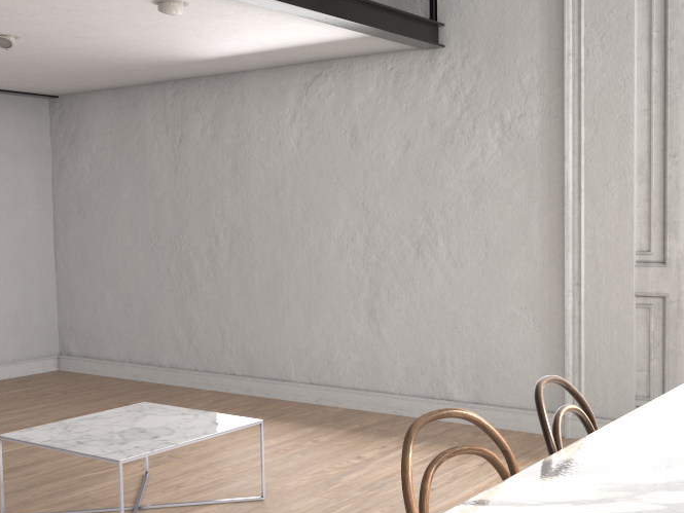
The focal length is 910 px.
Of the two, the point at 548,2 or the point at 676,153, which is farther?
the point at 548,2

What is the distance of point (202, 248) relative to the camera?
7.34 metres

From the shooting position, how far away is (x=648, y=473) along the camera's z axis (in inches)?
79.5

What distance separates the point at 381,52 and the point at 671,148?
2093 mm

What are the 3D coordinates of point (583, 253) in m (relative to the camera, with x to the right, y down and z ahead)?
(1.44, -0.02, 5.36)

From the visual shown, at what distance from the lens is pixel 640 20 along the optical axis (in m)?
5.14

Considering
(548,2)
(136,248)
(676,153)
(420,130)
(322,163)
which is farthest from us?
(136,248)

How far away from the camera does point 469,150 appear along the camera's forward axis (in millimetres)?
5818

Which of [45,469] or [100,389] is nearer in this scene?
[45,469]

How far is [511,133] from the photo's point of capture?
563 centimetres

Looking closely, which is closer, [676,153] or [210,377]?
[676,153]

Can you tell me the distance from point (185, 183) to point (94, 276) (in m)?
1.41

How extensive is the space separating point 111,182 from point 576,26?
432cm

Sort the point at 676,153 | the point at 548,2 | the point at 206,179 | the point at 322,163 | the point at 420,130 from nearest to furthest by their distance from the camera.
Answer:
the point at 676,153
the point at 548,2
the point at 420,130
the point at 322,163
the point at 206,179

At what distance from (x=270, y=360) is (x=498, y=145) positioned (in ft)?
8.13

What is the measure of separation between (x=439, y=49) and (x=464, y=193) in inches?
37.4

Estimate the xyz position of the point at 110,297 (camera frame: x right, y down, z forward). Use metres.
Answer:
(-1.99, 0.36, 8.05)

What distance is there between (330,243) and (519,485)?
4644mm

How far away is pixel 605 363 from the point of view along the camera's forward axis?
17.4 feet

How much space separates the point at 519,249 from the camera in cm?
563

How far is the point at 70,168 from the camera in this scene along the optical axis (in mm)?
8299

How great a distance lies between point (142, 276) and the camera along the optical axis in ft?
25.6

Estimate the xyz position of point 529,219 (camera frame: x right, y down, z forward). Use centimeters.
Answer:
(116, -23, 558)
